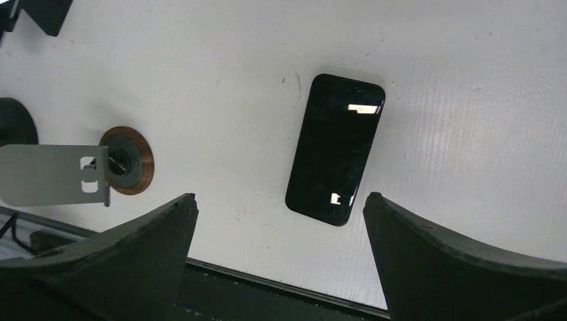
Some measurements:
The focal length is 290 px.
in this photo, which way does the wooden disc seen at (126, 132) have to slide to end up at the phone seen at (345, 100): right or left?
right
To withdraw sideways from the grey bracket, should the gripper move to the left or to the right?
right
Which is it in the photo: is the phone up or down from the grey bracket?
up
